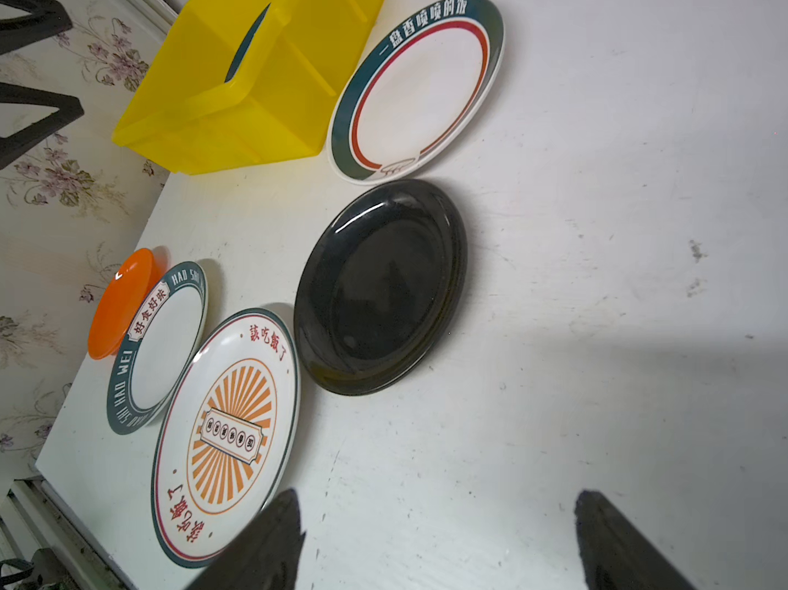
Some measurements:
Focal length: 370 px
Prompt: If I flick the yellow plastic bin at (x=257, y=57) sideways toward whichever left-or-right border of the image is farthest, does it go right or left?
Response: Right

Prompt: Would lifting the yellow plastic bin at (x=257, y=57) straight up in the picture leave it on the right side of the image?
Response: No

